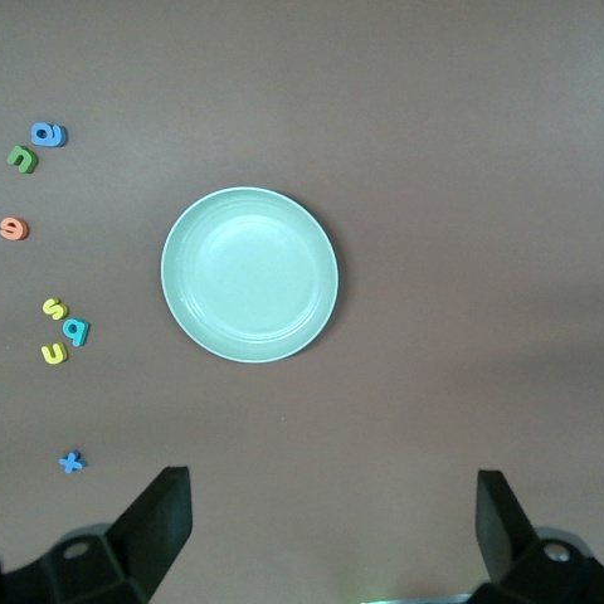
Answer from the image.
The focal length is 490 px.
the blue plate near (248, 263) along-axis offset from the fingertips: 16.1 in
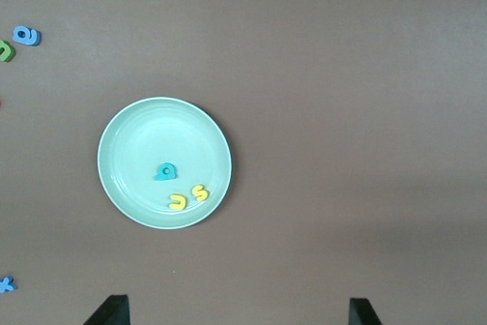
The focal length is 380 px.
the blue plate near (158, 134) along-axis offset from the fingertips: 16.2 in
